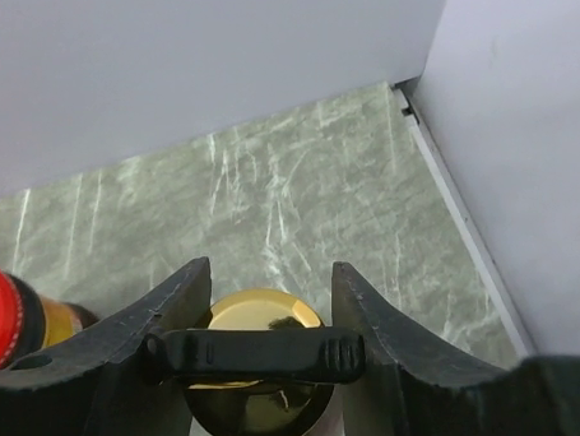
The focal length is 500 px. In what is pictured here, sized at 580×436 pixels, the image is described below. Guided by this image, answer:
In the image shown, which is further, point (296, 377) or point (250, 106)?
point (250, 106)

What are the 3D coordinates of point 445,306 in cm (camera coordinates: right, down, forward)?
(11.6, 6.6, 37.5)

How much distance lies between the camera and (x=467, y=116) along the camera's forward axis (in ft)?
1.297

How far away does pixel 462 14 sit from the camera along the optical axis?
356 mm

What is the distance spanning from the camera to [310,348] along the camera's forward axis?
8.3 centimetres

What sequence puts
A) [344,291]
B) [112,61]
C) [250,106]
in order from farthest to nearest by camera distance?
1. [250,106]
2. [112,61]
3. [344,291]

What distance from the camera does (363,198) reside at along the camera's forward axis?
40.8 cm

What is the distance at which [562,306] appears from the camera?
1.138 ft

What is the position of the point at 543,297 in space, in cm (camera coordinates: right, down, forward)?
(18.6, 5.8, 36.7)

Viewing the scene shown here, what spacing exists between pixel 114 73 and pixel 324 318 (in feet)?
0.977

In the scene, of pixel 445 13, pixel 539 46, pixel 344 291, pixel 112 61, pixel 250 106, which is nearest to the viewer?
pixel 344 291

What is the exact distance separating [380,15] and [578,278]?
0.226 metres

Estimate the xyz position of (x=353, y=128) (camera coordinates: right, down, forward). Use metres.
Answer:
(0.055, -0.077, 0.431)

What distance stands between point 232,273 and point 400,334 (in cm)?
5.4

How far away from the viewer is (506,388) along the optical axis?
32mm

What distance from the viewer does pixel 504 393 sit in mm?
32

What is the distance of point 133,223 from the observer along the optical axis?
40.6 cm

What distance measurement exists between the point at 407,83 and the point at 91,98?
0.899ft

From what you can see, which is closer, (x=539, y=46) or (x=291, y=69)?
(x=539, y=46)

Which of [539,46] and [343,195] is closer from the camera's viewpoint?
[539,46]

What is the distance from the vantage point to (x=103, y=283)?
38.9 cm

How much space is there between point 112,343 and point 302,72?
1.135 ft

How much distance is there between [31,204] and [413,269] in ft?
1.039
